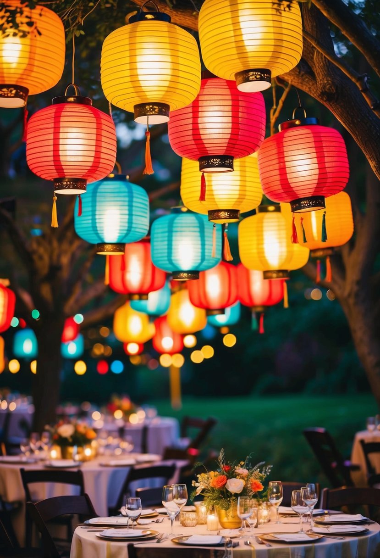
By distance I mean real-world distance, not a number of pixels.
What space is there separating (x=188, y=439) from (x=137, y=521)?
296 inches

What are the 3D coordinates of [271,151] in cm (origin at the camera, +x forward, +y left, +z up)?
(385, -45, 71)

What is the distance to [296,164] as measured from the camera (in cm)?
374

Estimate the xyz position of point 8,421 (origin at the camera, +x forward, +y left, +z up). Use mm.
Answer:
(12430, 3247, -2544)

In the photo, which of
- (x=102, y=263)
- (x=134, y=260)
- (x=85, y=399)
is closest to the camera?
(x=134, y=260)

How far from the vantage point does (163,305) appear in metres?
7.27

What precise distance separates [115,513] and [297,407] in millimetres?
9357

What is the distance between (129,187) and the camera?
4.61 metres

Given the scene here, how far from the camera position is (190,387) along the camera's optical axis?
2102 cm

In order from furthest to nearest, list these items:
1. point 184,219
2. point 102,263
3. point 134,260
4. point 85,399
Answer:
point 85,399 → point 102,263 → point 134,260 → point 184,219

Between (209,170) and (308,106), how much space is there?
497 cm

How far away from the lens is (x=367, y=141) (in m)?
3.69

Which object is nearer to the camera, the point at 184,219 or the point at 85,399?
the point at 184,219

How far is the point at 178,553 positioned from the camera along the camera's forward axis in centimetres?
296

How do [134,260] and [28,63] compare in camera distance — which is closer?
[28,63]

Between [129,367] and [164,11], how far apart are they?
730 inches

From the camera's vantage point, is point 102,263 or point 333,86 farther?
point 102,263

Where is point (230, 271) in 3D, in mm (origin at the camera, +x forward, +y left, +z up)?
(6129, -361, 67)

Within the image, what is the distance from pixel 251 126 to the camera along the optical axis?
3.57 metres

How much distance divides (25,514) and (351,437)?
26.0 ft

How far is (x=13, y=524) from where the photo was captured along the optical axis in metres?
6.24

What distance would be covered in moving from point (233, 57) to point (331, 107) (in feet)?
3.40

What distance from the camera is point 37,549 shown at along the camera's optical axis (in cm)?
466
